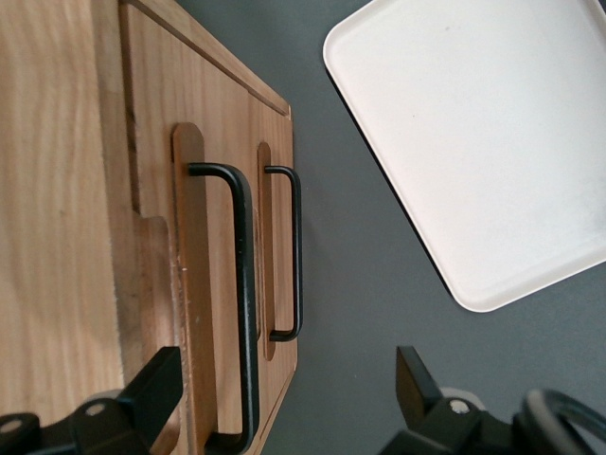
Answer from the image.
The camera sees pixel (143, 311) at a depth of 162 mm.
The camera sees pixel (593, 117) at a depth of 390 mm.
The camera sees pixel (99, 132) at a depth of 137 mm.
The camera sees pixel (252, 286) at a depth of 202 mm.
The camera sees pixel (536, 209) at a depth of 413 mm.
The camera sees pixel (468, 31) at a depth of 401 mm.
